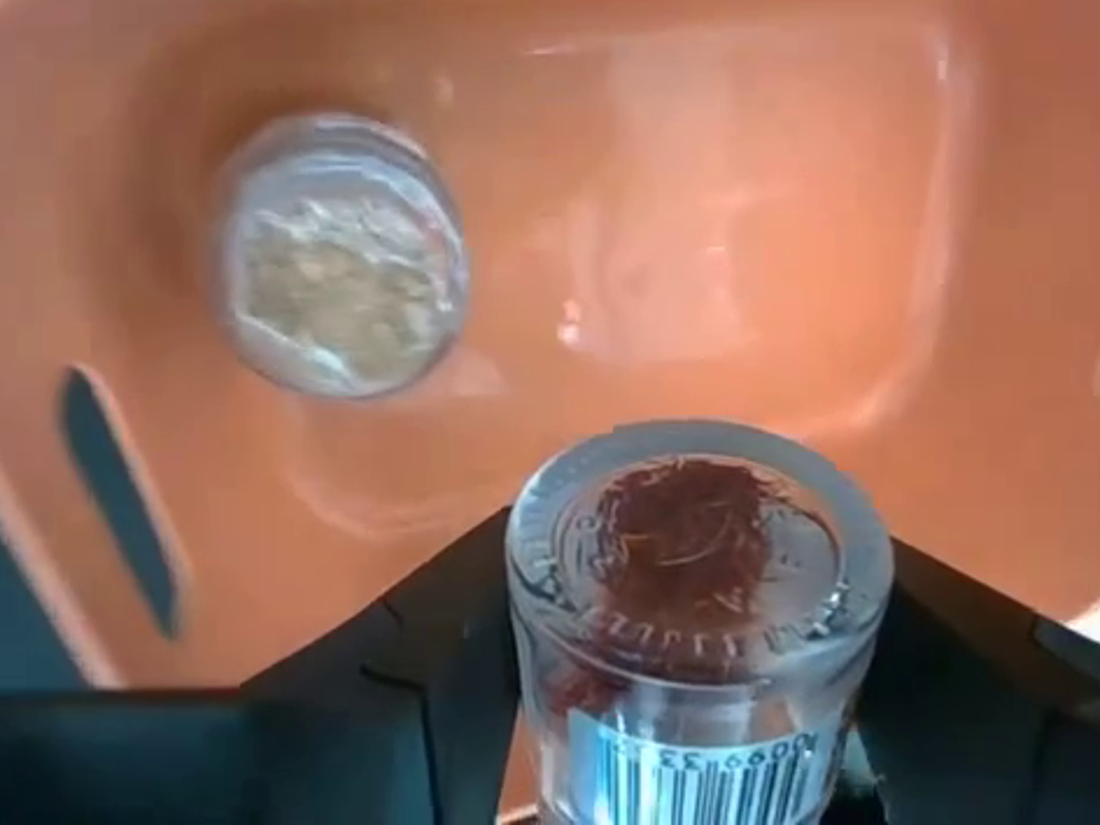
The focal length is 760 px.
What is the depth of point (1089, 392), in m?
0.171
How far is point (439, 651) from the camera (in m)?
0.063
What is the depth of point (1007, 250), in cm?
18.2
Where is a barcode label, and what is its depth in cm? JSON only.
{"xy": [646, 781], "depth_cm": 7.8}
